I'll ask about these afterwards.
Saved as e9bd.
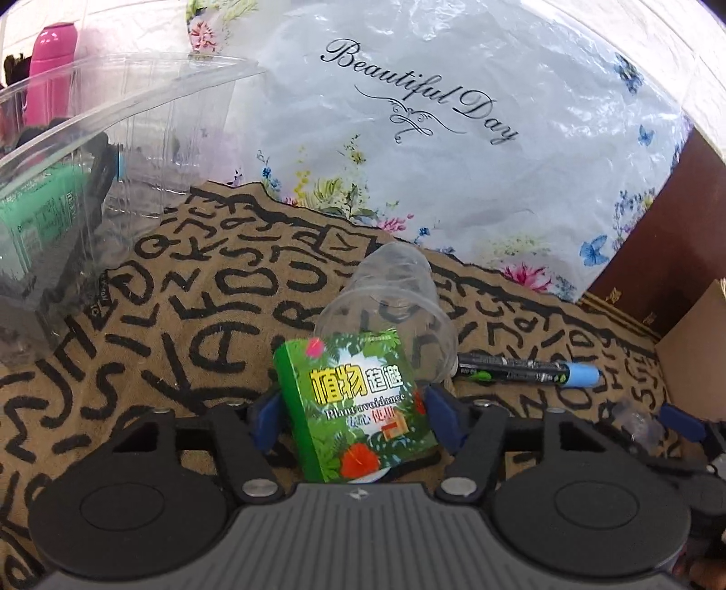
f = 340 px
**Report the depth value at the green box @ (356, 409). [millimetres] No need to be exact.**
roughly 129 millimetres

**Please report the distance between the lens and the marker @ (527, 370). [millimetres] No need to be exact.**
roughly 193 millimetres

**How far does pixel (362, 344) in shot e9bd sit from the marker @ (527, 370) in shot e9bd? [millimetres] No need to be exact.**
roughly 123 millimetres

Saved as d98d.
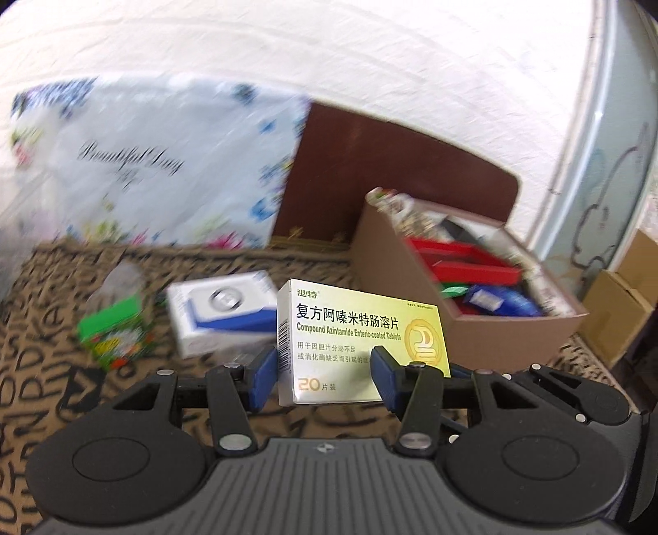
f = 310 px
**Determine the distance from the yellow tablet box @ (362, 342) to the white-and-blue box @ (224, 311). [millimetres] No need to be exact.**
roughly 180 millimetres

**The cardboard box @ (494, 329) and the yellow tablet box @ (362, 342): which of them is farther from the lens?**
the cardboard box

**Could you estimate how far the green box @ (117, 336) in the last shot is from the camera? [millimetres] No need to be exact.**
roughly 207 millimetres

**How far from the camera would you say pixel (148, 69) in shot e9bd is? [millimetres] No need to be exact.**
roughly 230 millimetres

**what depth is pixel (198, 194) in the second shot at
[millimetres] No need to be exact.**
roughly 397 millimetres

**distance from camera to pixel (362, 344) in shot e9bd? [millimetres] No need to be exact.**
roughly 136 millimetres

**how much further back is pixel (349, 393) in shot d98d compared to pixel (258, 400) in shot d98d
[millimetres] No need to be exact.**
roughly 38 millimetres

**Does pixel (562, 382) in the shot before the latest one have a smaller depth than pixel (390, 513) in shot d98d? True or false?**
false

